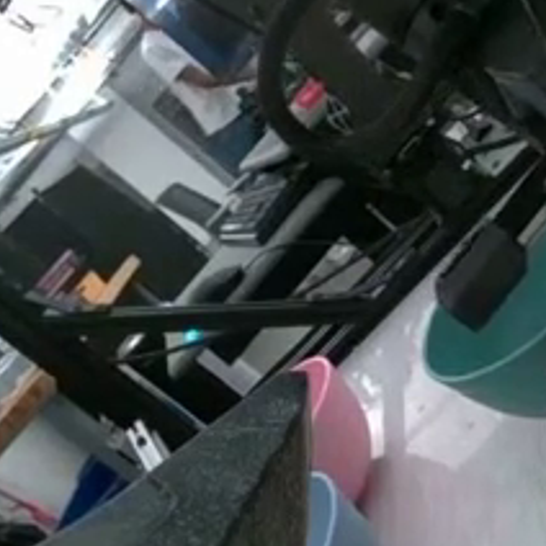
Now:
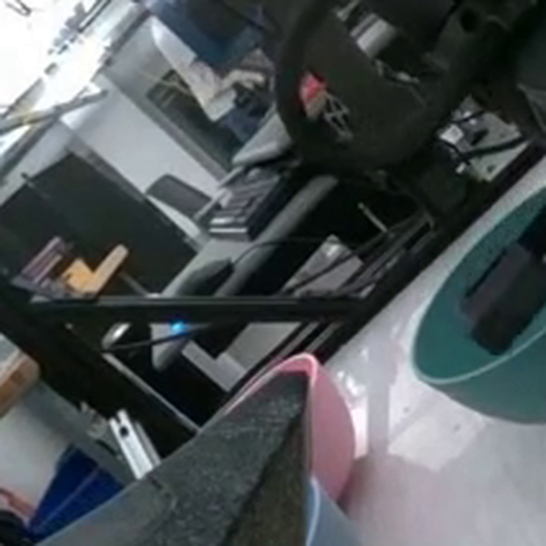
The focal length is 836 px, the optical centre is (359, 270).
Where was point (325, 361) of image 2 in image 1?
[339, 363]
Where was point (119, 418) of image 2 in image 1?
[136, 428]
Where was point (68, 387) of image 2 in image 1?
[86, 399]
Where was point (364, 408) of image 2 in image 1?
[380, 409]
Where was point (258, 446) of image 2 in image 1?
on the gripper
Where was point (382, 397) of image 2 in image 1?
[397, 397]
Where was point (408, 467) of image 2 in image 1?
[425, 466]
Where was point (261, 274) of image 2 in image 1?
[272, 278]
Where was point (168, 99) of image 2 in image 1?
[175, 108]
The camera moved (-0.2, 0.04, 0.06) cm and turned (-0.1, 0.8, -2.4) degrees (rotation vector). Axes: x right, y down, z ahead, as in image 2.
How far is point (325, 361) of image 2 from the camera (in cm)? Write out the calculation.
Match in image 1: (339, 363)
Lens distortion: small
With the camera's turn undone = (339, 363) rotated by (0.1, -0.8, 2.4) degrees = (323, 360)
Disparity in x = 323 - 325 = -2 px, too small to triangulate
Depth by eye ≈ 78.6 cm
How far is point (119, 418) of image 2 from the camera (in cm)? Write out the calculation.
Match in image 1: (136, 428)
Lens distortion: small
With the camera's turn undone = (136, 428) rotated by (0.1, -0.8, 2.4) degrees = (117, 417)
Disparity in x = 117 - 119 = -2 px, too small to triangulate
Depth by eye ≈ 79.7 cm
